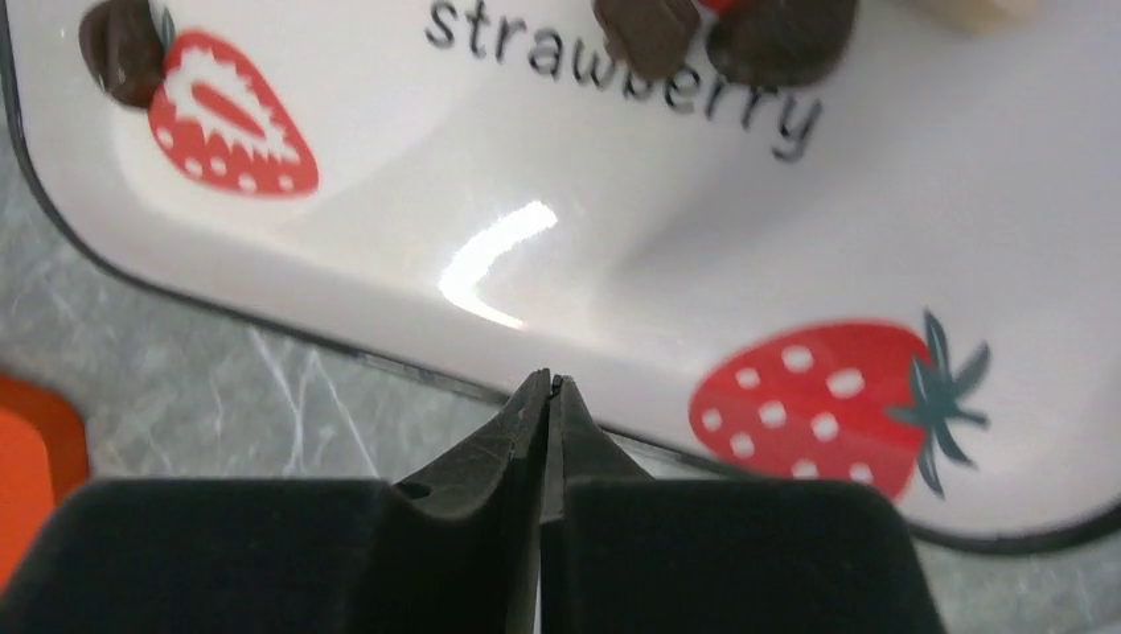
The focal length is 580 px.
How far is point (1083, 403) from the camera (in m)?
0.162
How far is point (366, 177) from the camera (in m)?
0.177
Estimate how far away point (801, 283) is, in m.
0.165
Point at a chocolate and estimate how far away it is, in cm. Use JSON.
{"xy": [776, 46], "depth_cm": 13.3}
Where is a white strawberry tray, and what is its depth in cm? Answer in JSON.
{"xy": [484, 211], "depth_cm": 17.4}
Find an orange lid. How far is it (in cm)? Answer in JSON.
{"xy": [44, 462], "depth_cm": 24.1}
